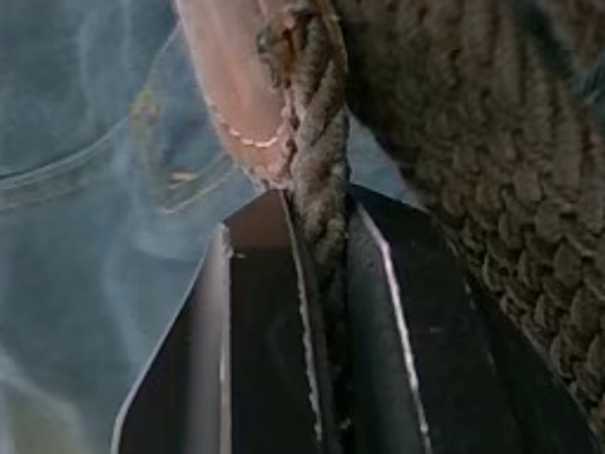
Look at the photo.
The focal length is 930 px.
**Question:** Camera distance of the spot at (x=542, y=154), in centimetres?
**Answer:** About 8.1 centimetres.

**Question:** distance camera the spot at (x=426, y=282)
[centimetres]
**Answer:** About 7.4 centimetres.

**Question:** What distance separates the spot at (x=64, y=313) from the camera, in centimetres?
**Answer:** About 29.0 centimetres.

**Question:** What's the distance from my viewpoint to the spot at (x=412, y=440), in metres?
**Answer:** About 0.065 metres.

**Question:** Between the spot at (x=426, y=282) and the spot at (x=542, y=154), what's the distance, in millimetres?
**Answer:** About 17 millimetres.

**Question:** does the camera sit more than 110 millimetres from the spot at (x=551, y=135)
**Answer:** No.

